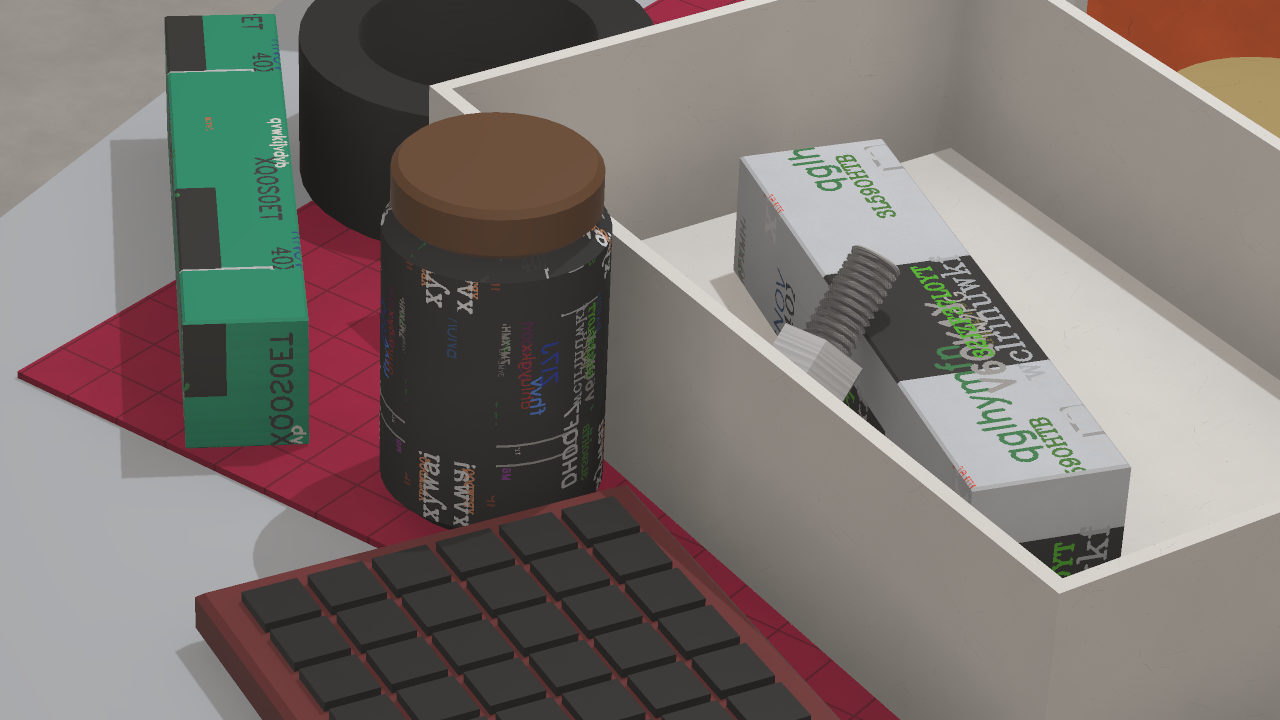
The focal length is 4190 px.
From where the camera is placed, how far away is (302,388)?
46.99 inches

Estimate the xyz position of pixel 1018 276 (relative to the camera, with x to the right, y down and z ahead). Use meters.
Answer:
(0.117, -0.026, 1.294)

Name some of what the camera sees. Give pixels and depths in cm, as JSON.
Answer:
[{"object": "box", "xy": [235, 235], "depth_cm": 121.9}]

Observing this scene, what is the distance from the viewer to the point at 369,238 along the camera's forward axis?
4.282ft

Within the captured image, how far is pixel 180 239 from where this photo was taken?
3.990 ft

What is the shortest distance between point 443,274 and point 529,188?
0.107ft

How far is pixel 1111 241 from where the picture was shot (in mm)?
1301

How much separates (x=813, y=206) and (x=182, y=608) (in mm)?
234

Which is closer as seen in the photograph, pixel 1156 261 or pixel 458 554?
pixel 458 554

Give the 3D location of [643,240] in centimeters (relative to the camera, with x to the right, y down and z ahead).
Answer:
(0.1, -3.7, 130.4)

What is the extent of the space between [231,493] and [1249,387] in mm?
304

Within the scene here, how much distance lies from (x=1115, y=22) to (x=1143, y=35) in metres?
0.020

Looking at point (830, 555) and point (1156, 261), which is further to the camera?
point (1156, 261)

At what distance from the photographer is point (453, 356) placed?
44.58 inches

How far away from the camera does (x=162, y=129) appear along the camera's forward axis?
1364 millimetres

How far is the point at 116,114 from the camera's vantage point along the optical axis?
2796mm

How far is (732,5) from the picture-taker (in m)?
1.285

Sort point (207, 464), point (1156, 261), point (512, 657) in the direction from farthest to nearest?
point (1156, 261) → point (207, 464) → point (512, 657)
